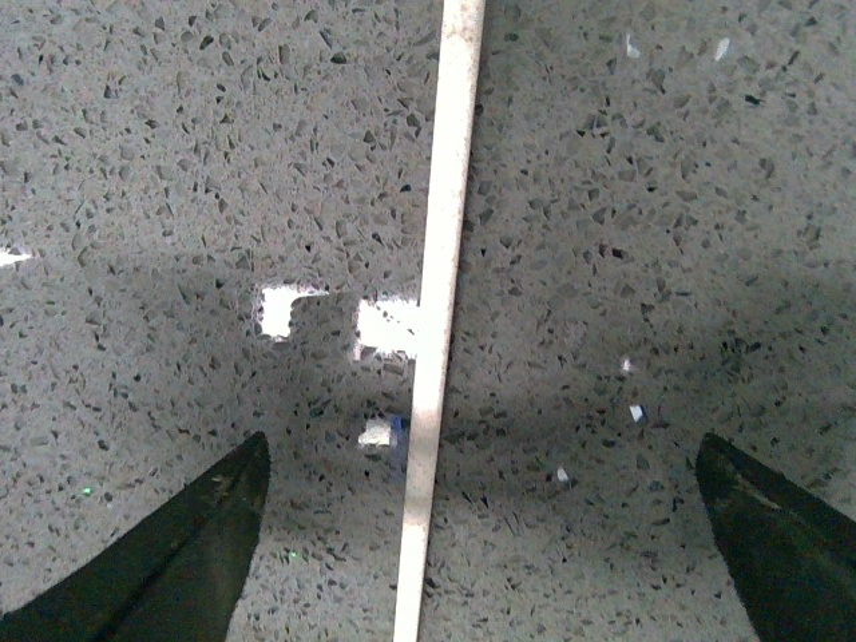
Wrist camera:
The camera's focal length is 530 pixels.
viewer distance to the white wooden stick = 9 cm.
